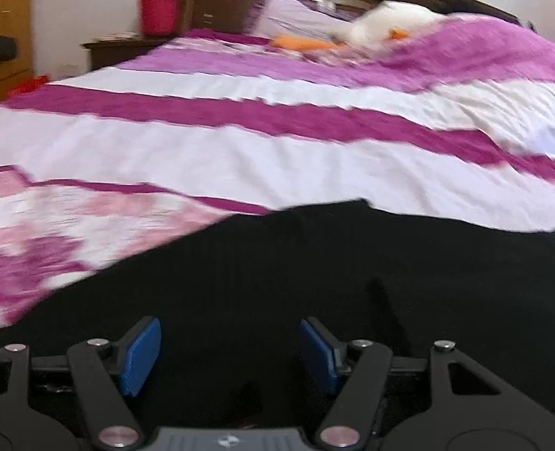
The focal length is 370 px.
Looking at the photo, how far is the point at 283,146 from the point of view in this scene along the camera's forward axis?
17.38 inches

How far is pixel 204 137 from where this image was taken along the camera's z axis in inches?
17.43

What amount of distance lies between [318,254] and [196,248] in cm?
8.2

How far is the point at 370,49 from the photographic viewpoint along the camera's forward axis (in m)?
1.218

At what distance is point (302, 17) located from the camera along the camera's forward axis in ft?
5.525

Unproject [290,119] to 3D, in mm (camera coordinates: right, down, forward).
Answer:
(22, -163, 561)

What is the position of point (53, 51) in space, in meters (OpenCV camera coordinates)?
(-1.456, -1.197, 1.989)

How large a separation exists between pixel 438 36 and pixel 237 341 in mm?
1226

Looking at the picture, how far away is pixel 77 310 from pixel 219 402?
95 mm

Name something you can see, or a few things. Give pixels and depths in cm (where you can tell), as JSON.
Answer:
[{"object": "black garment", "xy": [281, 274], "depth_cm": 22.7}, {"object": "red bucket", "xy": [158, 13], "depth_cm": 169.0}, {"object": "bed cover", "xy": [181, 159], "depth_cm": 38.2}, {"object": "white plush toy", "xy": [387, 26]}]

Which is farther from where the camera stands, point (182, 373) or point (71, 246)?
point (71, 246)

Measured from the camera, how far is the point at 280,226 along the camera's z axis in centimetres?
27.3

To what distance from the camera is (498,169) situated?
0.471 m

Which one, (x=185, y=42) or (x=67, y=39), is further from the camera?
(x=67, y=39)

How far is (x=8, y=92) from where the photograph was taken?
70.04 inches

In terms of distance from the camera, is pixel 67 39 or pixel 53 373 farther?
pixel 67 39

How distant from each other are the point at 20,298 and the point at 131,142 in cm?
27.7

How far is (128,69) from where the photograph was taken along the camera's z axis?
37.12 inches
